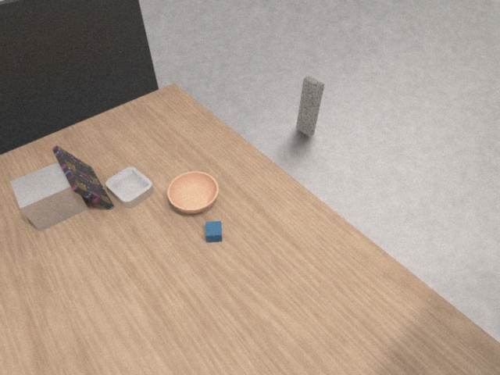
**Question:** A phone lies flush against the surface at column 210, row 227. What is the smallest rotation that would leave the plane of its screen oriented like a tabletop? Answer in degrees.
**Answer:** 0 degrees.

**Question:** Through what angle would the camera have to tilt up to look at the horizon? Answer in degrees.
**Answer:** 50 degrees.

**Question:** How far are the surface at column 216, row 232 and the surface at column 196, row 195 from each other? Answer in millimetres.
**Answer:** 107mm.

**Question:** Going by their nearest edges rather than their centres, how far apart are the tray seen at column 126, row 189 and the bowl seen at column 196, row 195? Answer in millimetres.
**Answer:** 40mm.

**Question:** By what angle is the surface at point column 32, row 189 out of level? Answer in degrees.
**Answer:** 0 degrees.

